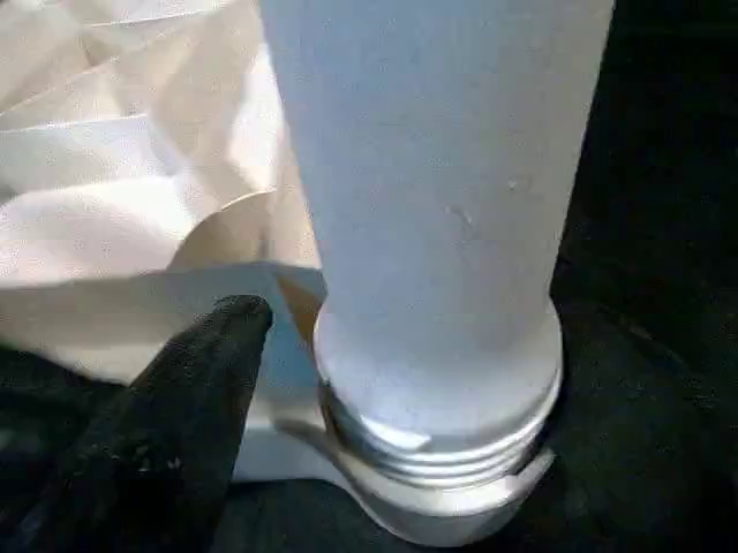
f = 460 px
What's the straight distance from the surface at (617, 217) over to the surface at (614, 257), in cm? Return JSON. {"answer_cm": 3}
